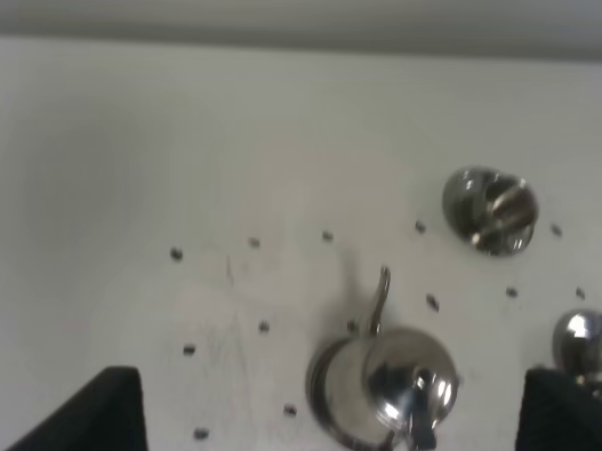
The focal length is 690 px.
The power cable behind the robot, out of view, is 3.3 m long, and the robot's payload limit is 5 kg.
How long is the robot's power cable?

The power cable is 3.3 m long.

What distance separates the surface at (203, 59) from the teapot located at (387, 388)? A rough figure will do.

~35 centimeters

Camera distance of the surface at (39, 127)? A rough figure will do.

~57 centimeters

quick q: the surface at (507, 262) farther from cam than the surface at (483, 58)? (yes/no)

No

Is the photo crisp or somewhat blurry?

Somewhat blurry

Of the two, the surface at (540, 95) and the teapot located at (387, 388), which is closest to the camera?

The teapot located at (387, 388)

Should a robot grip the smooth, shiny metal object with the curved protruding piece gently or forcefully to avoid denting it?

Gently

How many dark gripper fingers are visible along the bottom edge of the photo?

Two

